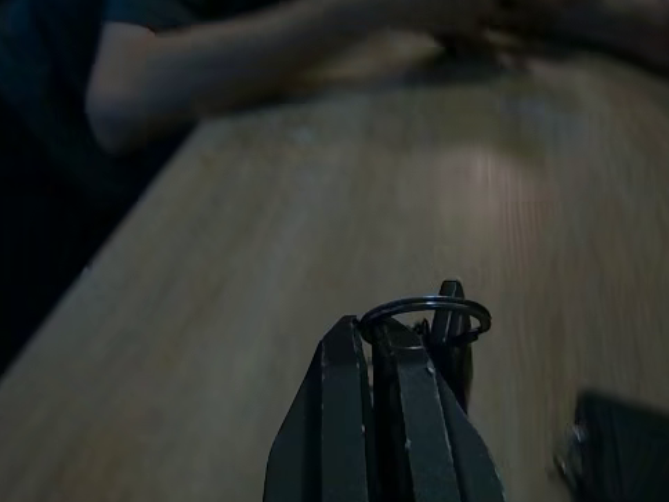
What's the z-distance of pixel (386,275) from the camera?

11.5 in

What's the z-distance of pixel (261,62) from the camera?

17.1 in

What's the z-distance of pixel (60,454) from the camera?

8.6 in

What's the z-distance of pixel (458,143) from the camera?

15.2 in

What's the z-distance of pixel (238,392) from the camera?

9.4 in

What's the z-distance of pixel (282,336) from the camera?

10.4 in

